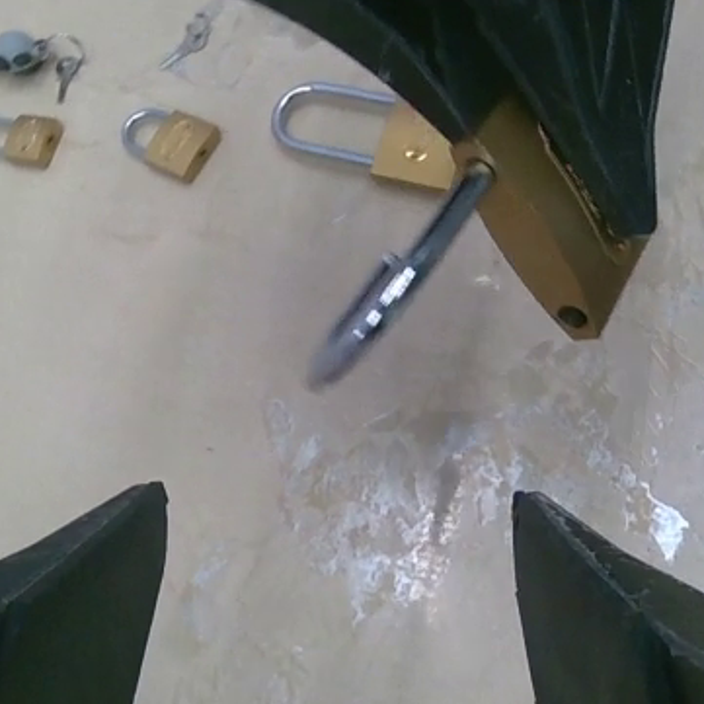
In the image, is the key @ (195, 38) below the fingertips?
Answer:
Nope.
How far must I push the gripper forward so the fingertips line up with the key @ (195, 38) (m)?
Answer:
0.394 meters.
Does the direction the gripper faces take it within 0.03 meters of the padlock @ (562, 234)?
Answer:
Nope.
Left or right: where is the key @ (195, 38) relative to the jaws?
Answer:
Left.
